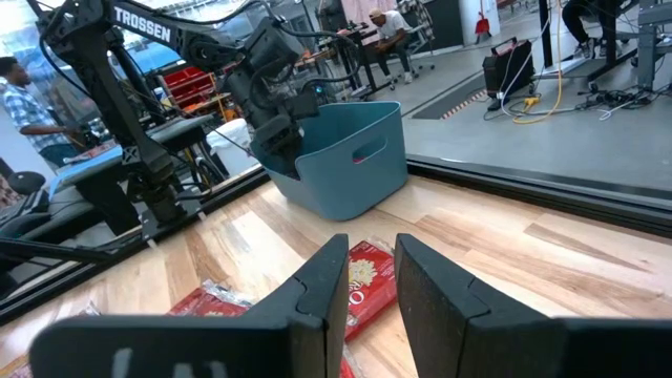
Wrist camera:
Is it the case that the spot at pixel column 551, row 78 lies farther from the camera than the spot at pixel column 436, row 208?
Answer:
yep
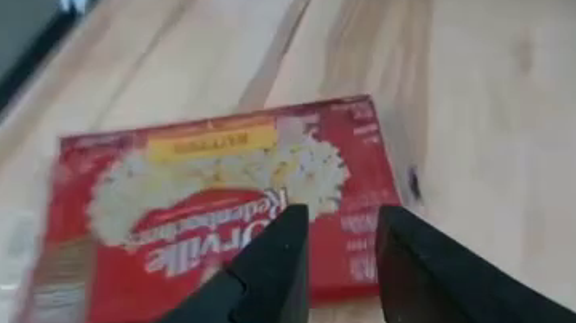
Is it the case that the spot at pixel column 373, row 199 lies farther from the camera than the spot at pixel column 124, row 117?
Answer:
nope
